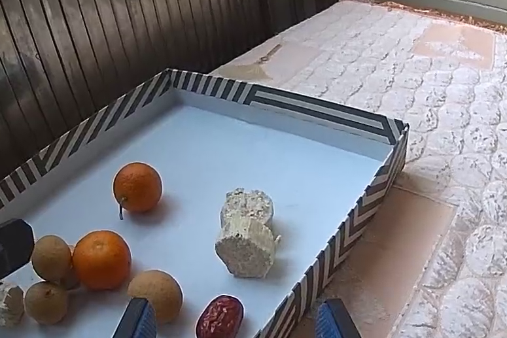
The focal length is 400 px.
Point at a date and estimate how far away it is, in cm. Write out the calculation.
Pixel: (218, 322)
Opposite edges: (200, 313), (238, 332)
Apparent size = sqrt((238 - 200)**2 + (332 - 313)**2) = 42 px
True size ~ 2.0 cm
Distance = focal length * true size / apparent size = 400 * 2.0 / 42 = 19.0 cm
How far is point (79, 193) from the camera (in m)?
0.293
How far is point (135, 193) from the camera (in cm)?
24.7
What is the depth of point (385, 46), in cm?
42.6
